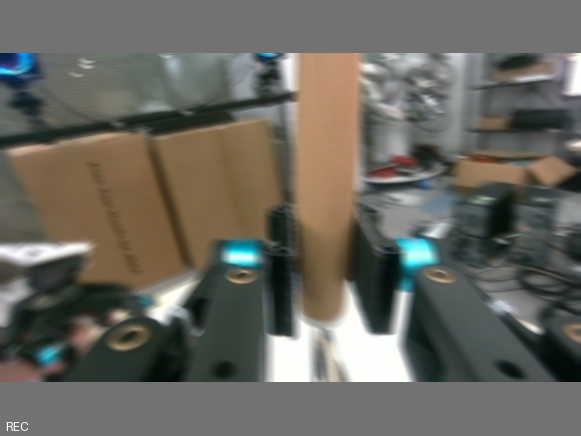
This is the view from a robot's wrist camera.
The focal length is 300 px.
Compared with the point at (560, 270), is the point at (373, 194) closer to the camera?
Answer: no
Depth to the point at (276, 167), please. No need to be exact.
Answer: 7 feet, roughly.
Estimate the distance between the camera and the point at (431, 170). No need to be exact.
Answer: Approximately 10 feet.
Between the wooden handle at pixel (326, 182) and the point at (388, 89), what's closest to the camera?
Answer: The wooden handle at pixel (326, 182), it seems.
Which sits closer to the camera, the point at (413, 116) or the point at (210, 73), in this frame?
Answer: The point at (210, 73) is closest.
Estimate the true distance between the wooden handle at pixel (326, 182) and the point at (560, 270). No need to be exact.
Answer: Roughly 6 feet in a straight line.
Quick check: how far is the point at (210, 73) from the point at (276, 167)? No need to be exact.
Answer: roughly 4 feet
